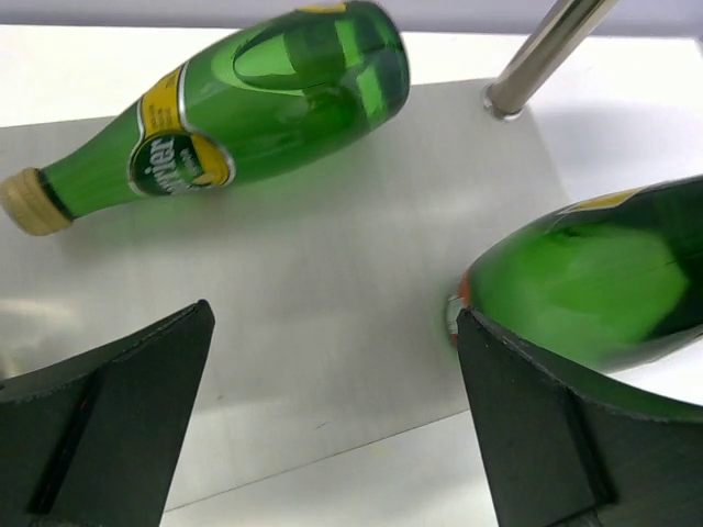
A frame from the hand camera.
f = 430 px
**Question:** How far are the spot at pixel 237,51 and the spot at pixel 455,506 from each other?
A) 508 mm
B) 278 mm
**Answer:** B) 278 mm

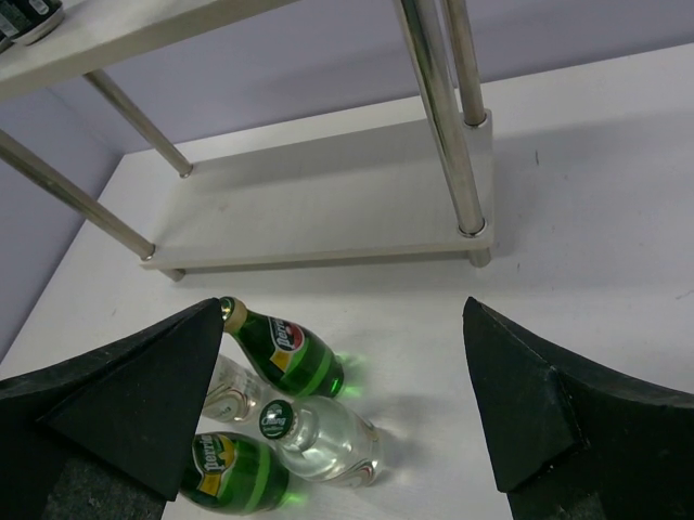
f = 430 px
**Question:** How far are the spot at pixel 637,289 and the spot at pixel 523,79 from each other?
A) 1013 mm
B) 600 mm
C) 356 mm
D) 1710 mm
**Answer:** C) 356 mm

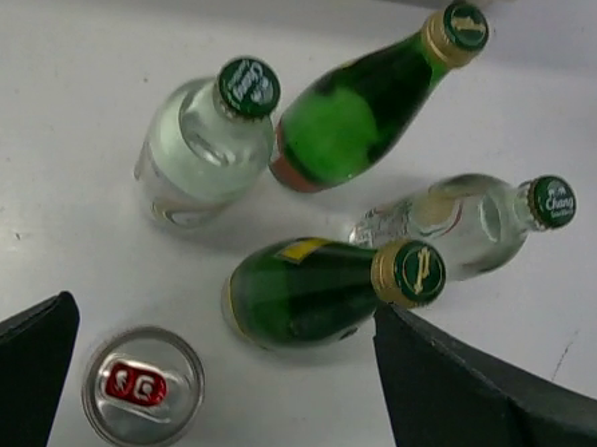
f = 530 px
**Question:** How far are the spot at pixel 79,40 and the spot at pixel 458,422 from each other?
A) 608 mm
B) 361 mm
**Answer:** B) 361 mm

